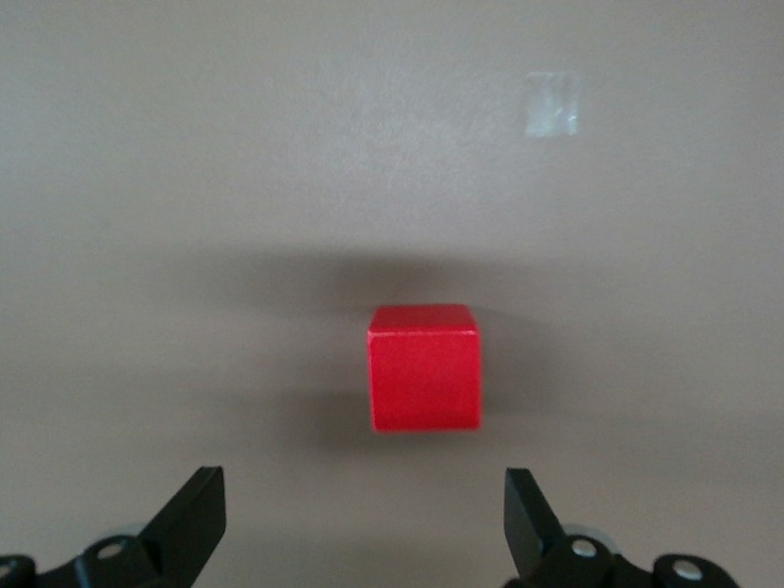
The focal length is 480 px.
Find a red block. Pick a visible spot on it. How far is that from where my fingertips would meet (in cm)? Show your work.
Where the fingertips would meet: at (365, 478), depth: about 16.4 cm
Red block: at (423, 348), depth: about 20.5 cm
Ahead = object depth - fingertip depth = 20.5 - 16.4 = 4.1 cm
Right of the fingertips: about 2.2 cm
Down from the fingertips: about -4.1 cm
Total distance = sqrt(ahead^2 + right^2 + down^2) = sqrt(4.1^2 + 2.2^2 + (-4.1)^2) = 6.2 cm
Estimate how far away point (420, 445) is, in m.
0.261
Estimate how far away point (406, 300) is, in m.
0.246
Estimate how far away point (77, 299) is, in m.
0.250
